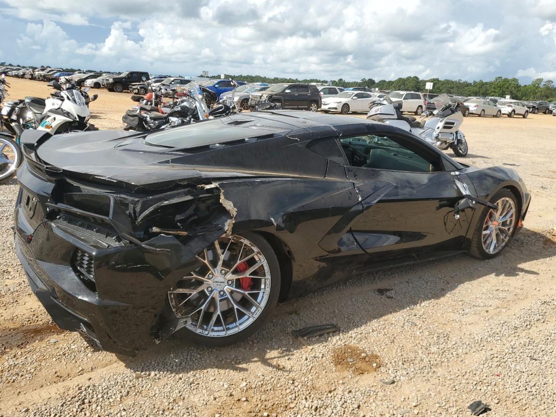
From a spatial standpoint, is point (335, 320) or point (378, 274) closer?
point (335, 320)

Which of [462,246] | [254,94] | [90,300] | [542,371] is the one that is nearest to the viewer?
[90,300]

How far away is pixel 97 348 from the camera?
114 inches

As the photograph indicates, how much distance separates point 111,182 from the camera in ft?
8.23

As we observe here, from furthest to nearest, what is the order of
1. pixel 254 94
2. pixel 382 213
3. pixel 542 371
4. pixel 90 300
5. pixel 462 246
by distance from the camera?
pixel 254 94
pixel 462 246
pixel 382 213
pixel 542 371
pixel 90 300

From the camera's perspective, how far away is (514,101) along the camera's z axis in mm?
38302

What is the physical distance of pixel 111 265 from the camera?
2331mm

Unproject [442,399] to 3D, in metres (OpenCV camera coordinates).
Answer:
(0.97, 1.13, 2.60)

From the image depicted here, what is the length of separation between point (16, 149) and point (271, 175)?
564cm

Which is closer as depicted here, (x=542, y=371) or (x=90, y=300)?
(x=90, y=300)

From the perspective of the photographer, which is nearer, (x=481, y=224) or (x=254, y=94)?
(x=481, y=224)

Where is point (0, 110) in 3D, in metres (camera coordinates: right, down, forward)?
(-5.51, -1.95, 8.82)

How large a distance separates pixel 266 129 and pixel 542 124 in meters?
31.8

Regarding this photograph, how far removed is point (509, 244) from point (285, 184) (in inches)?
131

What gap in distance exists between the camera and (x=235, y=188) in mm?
2764

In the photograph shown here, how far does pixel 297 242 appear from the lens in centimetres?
302

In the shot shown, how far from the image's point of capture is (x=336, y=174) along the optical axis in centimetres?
335

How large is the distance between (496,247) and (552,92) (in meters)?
82.8

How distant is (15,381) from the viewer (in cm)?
256

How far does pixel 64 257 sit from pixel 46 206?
0.36 metres

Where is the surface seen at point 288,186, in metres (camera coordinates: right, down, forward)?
(0.07, -0.15, 3.03)

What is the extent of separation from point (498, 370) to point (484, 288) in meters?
1.28

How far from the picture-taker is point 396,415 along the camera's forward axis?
8.07ft
